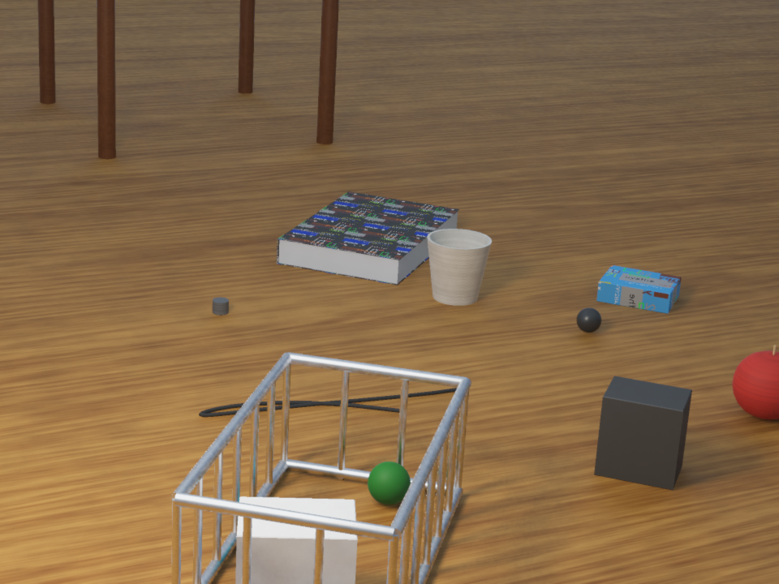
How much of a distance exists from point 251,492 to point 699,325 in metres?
0.748

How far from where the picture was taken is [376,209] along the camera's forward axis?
7.178 feet

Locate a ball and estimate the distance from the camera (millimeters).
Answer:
(389,483), 1418 millimeters

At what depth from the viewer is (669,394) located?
1505mm

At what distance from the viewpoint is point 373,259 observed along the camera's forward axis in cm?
200.5

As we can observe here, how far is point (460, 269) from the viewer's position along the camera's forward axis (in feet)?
6.299

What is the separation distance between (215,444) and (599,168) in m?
1.459

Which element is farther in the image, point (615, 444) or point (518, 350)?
point (518, 350)

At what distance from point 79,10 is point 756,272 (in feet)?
6.809

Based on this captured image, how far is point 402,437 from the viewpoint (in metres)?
1.450

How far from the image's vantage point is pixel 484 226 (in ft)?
7.407

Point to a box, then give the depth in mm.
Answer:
(639,289), 1961 mm

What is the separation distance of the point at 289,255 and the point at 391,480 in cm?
67.9

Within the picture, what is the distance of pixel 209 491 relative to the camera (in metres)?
1.446

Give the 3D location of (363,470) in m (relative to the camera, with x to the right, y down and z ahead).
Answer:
(-0.025, 0.172, 1.504)

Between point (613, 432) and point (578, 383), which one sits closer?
point (613, 432)

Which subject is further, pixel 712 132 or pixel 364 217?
pixel 712 132

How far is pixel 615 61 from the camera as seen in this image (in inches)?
136.04

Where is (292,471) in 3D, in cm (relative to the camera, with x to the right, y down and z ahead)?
(-9.3, 17.2, 149.2)
